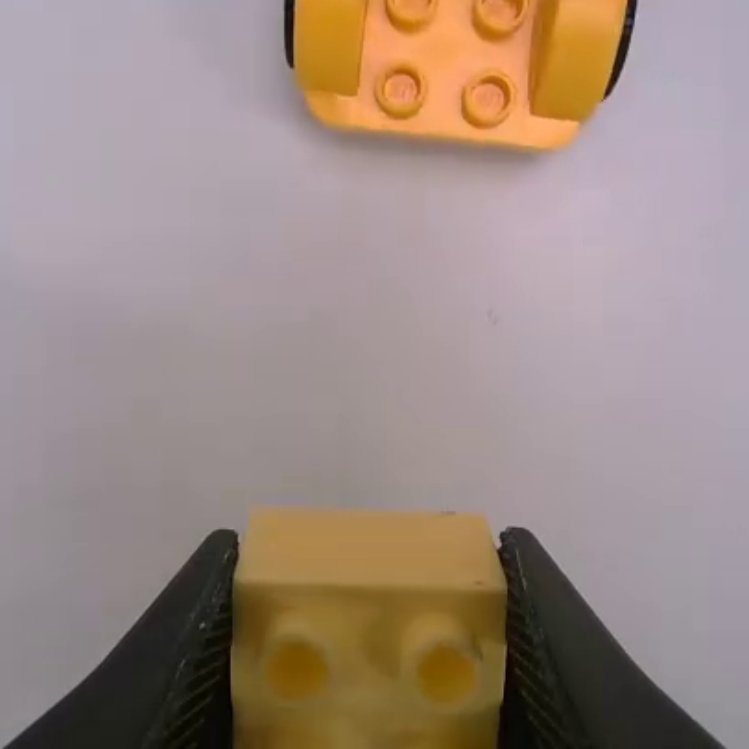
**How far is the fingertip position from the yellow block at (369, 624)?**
1.1 centimetres

